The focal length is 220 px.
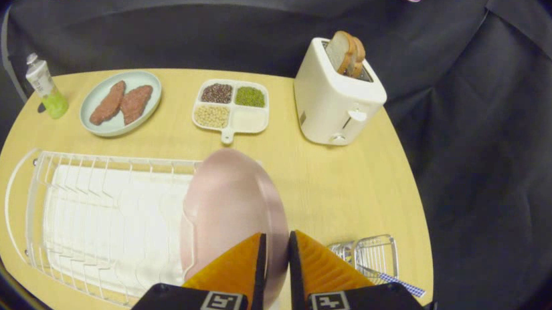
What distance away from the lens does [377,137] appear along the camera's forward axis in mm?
533

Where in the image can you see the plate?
(233,206)

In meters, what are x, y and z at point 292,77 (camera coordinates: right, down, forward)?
(0.050, -0.284, 0.644)

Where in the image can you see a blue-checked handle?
(417, 292)

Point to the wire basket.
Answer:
(369,253)

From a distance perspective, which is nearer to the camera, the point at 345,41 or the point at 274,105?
the point at 345,41

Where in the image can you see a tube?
(45, 86)

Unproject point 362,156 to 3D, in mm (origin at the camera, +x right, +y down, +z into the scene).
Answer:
(206, 3, 487)

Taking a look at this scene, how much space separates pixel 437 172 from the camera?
70.7 cm

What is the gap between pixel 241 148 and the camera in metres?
0.431

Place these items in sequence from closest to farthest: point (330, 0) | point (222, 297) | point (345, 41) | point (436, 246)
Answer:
point (222, 297), point (345, 41), point (330, 0), point (436, 246)

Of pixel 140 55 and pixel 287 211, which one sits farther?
pixel 140 55

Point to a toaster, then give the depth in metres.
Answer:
(337,97), 0.352 metres

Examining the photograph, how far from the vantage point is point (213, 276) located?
0.290 feet

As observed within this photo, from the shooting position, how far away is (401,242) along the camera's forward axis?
1.208 feet

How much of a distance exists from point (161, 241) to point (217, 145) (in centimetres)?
23.8

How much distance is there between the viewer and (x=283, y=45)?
540 millimetres

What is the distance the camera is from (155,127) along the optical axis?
1.334 feet

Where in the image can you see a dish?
[120,103]

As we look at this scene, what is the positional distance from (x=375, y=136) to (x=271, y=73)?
1.242ft

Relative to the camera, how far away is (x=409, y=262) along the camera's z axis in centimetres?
34.1

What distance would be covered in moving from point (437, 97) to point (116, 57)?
1185mm

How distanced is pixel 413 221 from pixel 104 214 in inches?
24.96
